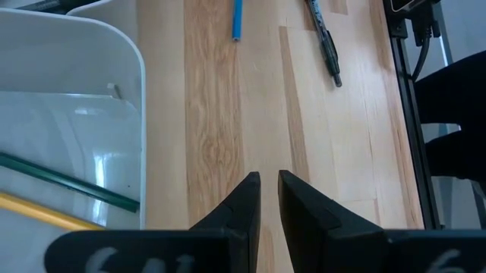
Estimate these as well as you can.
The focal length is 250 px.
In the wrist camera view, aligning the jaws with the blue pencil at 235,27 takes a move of 20 mm to the left and 75 mm up.
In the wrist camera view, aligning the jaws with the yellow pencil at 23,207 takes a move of 145 mm to the left and 34 mm down.
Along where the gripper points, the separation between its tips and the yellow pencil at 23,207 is 27 mm.
